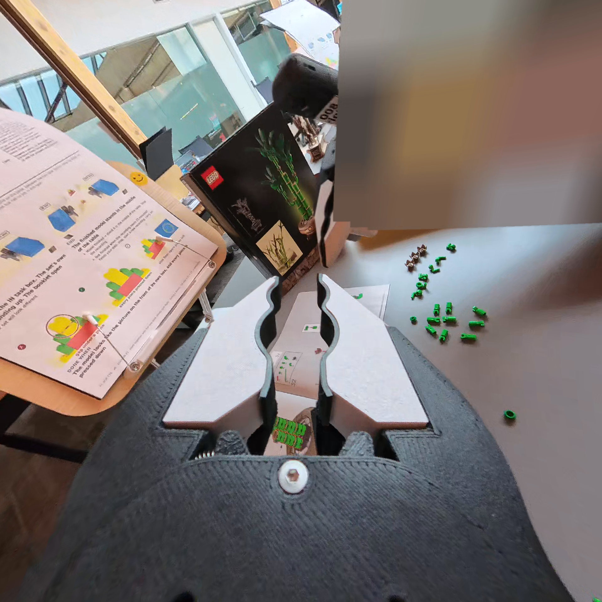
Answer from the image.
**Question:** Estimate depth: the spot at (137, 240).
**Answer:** About 388 millimetres.

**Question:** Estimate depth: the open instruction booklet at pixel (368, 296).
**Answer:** About 398 millimetres.

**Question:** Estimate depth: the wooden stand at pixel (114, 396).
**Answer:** About 323 millimetres.

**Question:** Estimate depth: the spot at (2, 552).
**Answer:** About 1537 millimetres.

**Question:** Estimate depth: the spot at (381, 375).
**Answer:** About 76 millimetres.

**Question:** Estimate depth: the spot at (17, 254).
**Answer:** About 305 millimetres.

